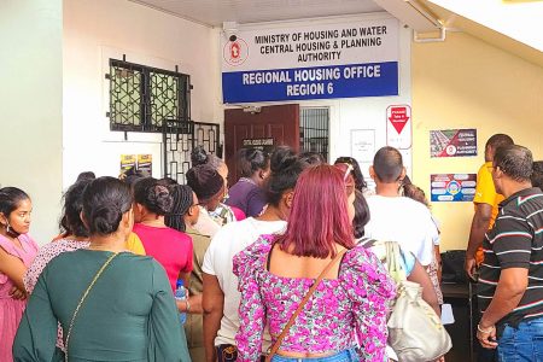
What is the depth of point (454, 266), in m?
5.65
